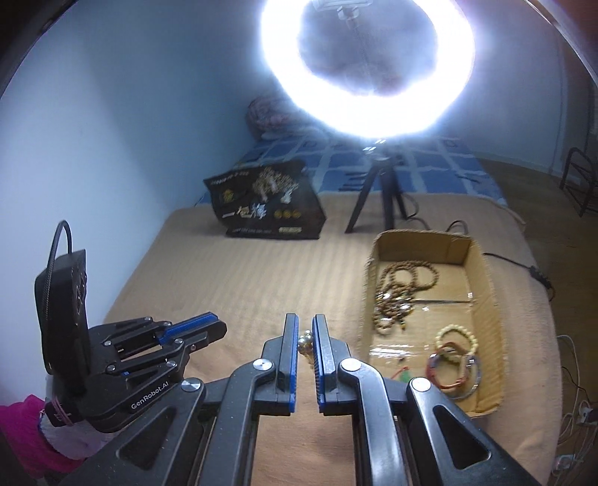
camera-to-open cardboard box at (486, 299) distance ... 9.2 in
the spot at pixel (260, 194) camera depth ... 17.3 in
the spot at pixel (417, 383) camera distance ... 2.6 in
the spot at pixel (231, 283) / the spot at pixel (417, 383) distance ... 15.8 in
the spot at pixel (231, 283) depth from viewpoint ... 16.8 in
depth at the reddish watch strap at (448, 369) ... 8.8 in
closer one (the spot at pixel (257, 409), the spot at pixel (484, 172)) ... the spot at pixel (257, 409)
